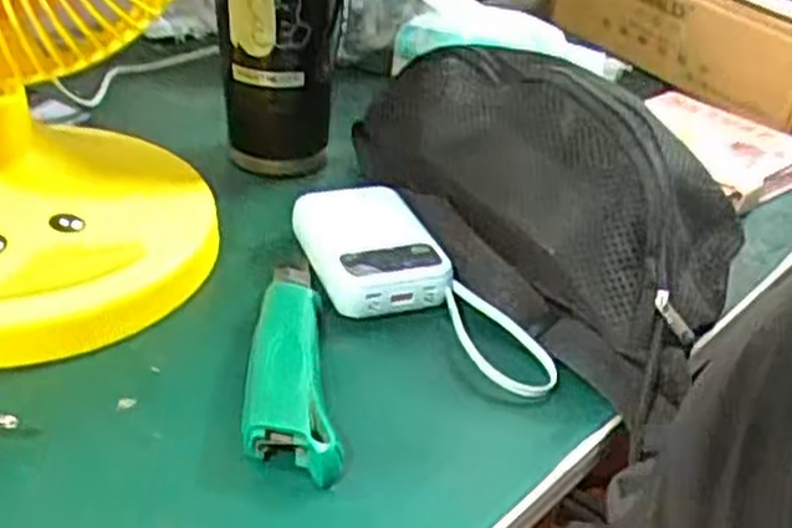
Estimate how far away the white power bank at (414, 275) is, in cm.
46.8
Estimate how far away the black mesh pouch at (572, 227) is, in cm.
49.6
